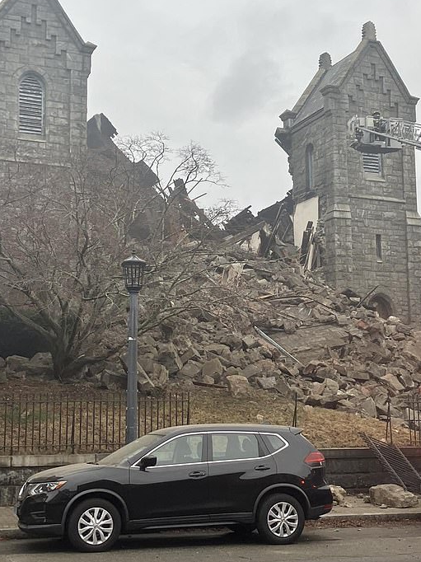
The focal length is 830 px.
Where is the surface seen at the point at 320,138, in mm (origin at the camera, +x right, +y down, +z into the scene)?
(6404, -8243, 48129)

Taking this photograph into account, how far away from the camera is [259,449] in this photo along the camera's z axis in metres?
12.1

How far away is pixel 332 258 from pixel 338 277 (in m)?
1.18

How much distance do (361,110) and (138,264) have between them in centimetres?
3542

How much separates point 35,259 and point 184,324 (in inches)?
319

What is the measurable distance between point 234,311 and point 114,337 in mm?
5777

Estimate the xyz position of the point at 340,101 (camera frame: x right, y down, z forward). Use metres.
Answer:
(7.47, -10.28, 47.56)

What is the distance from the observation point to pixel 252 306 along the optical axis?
3263cm

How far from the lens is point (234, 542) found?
12.0 meters

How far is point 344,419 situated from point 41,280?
8405mm

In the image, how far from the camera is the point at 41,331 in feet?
71.3

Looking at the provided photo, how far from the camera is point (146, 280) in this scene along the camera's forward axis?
72.8ft

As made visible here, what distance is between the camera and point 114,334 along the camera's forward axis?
2383 cm

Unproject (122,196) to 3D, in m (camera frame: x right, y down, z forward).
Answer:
(-2.58, -2.48, 24.40)

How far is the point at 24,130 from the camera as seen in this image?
3966 centimetres

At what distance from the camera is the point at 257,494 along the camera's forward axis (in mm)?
11708

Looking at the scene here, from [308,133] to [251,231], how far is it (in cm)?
809

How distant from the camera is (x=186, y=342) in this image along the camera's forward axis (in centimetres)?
2682

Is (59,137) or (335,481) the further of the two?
(59,137)

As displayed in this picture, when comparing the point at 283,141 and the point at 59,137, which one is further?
the point at 283,141

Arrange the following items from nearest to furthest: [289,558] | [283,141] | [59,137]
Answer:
[289,558]
[59,137]
[283,141]

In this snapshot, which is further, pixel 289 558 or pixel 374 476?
pixel 374 476

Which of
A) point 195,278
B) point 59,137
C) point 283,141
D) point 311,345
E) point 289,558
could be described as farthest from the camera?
point 283,141
